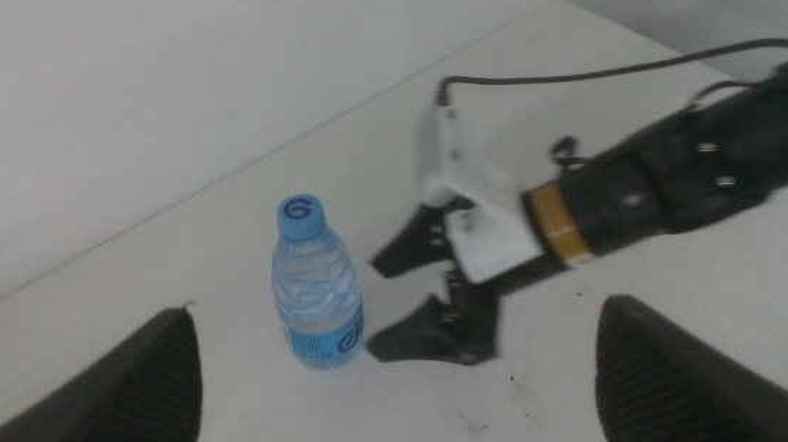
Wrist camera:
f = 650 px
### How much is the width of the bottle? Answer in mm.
64

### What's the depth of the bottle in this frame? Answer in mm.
461

